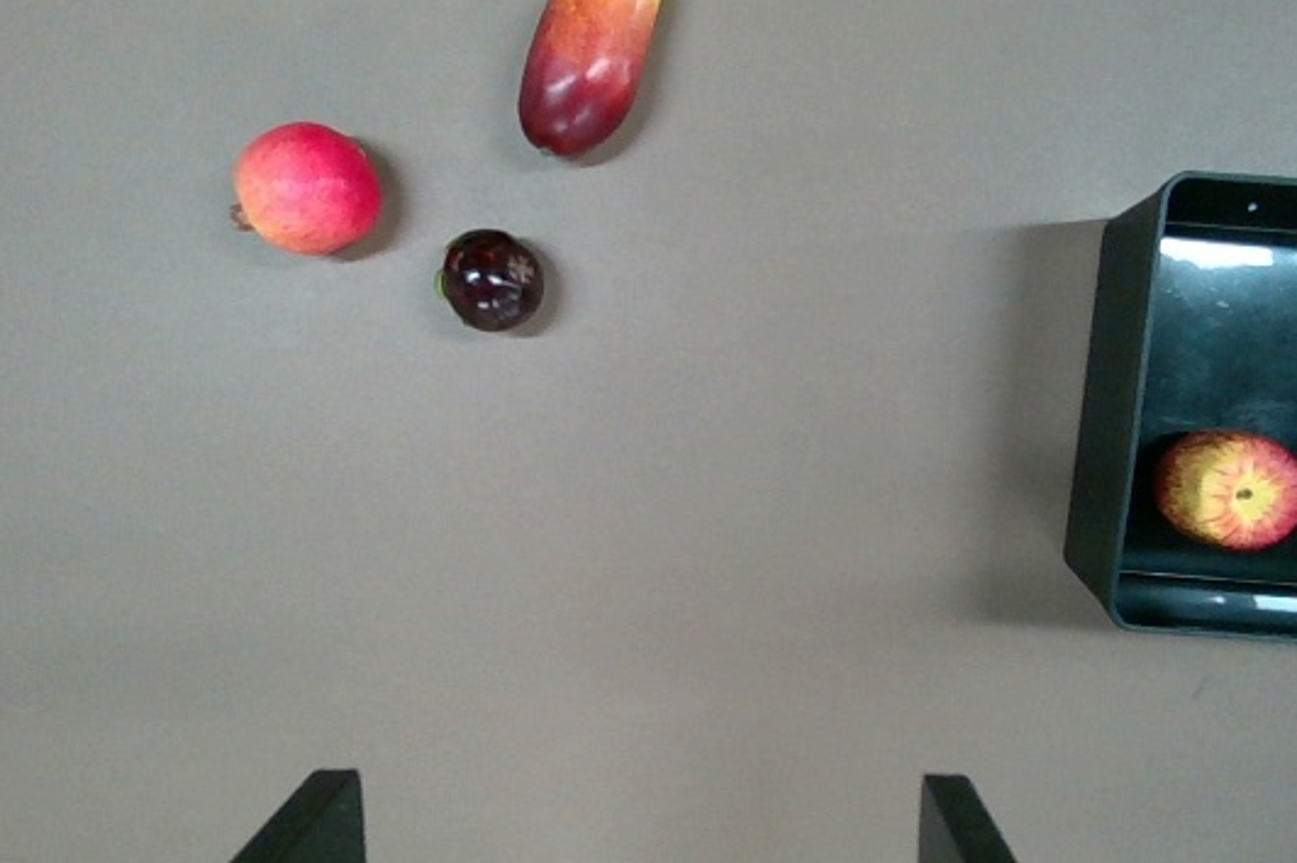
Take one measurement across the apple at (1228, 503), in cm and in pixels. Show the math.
Physical size ≈ 6.5 cm
Opposite edges: (1225, 547), (1234, 432)
Size in the image = √((1234 − 1225)² + (547 − 432)²) = 115 px
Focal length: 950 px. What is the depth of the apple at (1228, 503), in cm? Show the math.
Distance from the camera = focal length × physical size ÷ size in the image = 950 × 6.5 ÷ 115 = 53.7 cm
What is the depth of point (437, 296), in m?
0.602
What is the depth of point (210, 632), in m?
0.639
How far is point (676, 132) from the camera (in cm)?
58.1
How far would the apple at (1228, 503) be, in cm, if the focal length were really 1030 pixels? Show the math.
Distance from the camera = focal length × physical size ÷ size in the image = 1030 × 6.5 ÷ 115 = 58.2 cm
